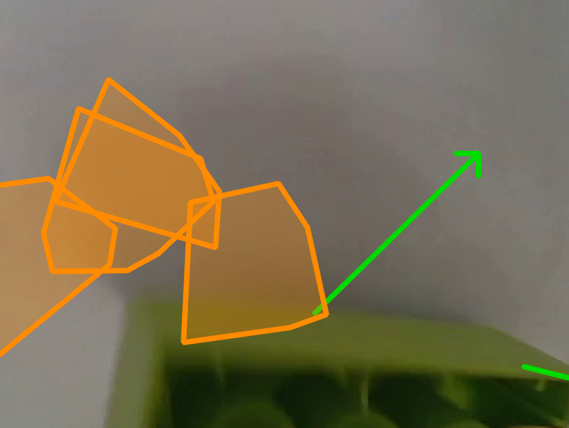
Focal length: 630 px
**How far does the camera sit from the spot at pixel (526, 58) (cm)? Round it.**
11

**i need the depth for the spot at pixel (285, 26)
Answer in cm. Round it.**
11

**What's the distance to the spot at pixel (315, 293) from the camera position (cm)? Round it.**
11

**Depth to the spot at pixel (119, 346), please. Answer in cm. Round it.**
11

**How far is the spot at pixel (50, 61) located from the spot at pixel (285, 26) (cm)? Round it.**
4

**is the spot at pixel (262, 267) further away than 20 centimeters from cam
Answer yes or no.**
No.

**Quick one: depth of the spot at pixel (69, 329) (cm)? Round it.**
11

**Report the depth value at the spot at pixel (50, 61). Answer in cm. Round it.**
10

